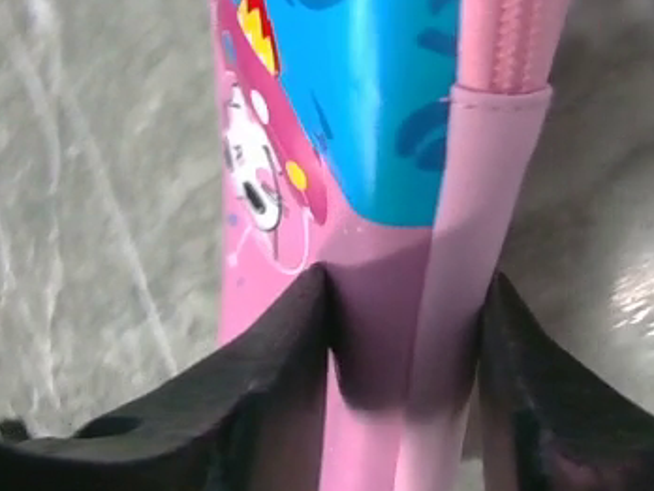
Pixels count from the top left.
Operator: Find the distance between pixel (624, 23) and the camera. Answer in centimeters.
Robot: 14.8 cm
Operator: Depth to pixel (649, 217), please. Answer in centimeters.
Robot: 16.3 cm
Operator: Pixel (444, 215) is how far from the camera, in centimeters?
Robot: 11.2 cm
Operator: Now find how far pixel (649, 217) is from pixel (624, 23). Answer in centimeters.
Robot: 4.5 cm
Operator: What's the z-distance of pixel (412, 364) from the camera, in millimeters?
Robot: 131 mm
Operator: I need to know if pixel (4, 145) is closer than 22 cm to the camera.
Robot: No
